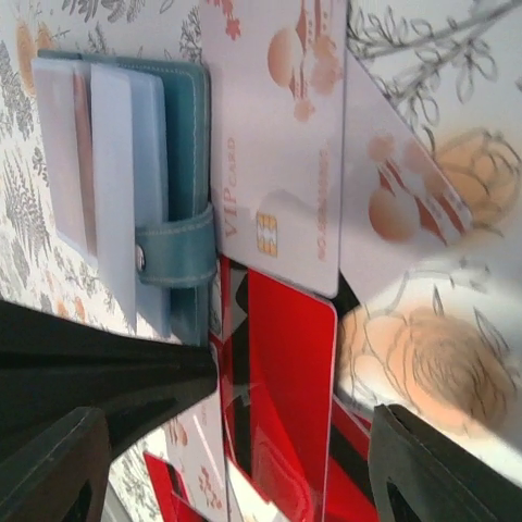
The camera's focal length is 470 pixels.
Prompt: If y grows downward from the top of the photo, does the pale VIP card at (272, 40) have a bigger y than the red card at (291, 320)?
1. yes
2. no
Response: 2

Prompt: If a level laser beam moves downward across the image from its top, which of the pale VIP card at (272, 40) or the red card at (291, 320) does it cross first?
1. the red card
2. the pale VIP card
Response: 2

